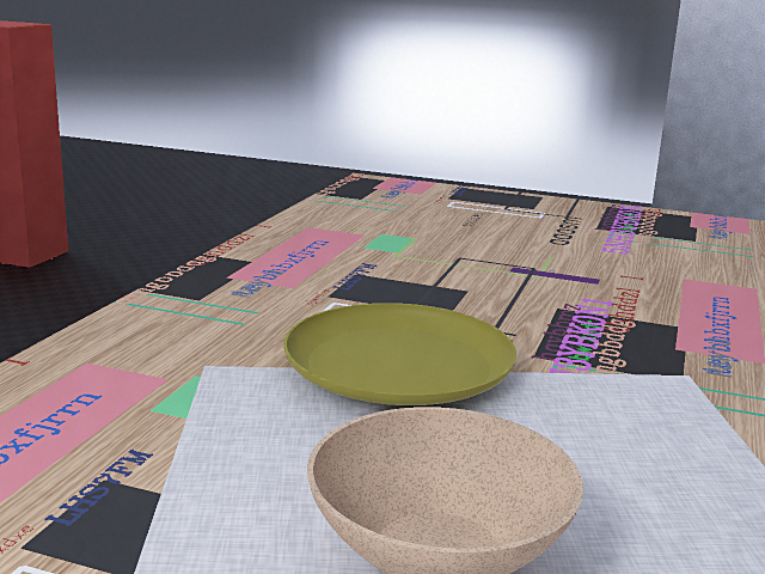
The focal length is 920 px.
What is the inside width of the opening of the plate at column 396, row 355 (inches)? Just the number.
6.4

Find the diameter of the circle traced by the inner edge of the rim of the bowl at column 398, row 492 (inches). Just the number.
5.0

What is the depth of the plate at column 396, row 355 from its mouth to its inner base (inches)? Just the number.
0.6

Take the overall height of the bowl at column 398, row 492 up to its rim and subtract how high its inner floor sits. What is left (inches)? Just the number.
1.7

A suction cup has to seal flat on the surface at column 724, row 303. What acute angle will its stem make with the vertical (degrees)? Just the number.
0

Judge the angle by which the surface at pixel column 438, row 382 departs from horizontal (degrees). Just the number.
0

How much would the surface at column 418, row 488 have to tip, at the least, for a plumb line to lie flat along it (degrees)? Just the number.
44

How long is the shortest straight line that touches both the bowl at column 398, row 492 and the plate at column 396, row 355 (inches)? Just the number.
3.2

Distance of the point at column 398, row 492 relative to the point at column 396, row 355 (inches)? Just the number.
7.9

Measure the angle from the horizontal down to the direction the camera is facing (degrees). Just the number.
19

